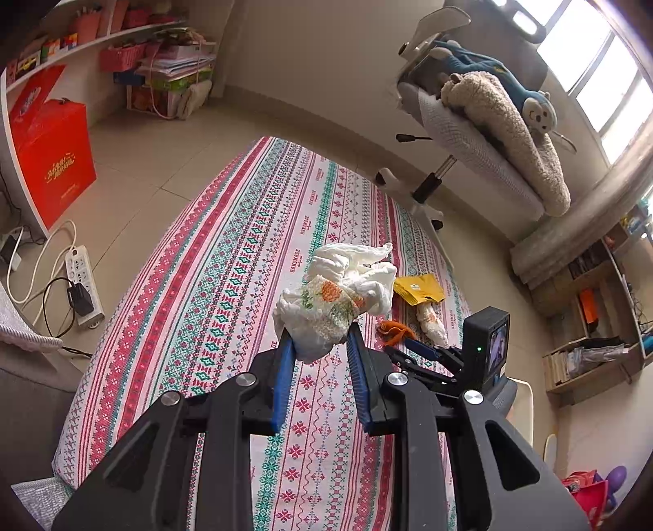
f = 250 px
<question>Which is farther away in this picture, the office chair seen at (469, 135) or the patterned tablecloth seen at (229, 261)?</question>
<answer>The office chair, I'd say.</answer>
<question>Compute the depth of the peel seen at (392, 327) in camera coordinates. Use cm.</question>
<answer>Its depth is about 34.7 cm.</answer>
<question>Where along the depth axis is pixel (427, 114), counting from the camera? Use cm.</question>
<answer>Somewhere near 43.0 cm.</answer>
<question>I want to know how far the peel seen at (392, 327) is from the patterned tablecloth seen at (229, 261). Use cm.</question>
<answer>It comes to 24.5 cm.</answer>
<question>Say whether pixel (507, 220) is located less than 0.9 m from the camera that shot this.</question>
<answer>No.</answer>
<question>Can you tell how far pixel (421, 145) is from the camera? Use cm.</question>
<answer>About 109.6 cm.</answer>
